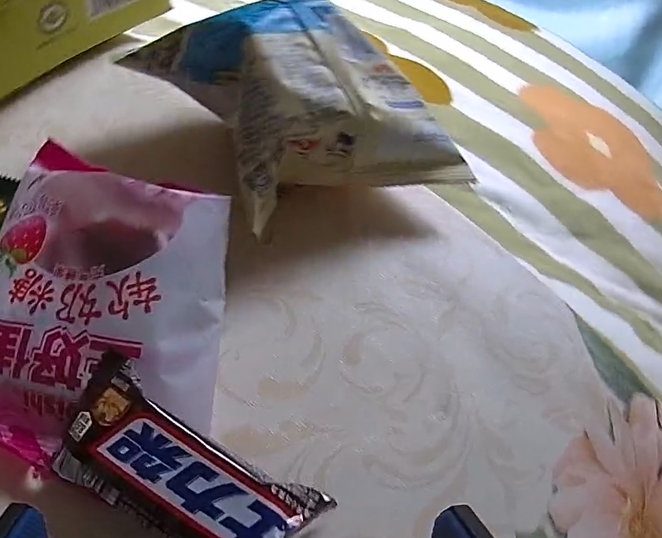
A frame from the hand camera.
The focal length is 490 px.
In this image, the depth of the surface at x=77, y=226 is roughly 14.7 cm.
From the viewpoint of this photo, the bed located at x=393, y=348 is 17.1 cm away.
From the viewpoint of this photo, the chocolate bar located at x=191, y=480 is 10.9 cm away.
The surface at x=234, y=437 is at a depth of 14.0 cm.
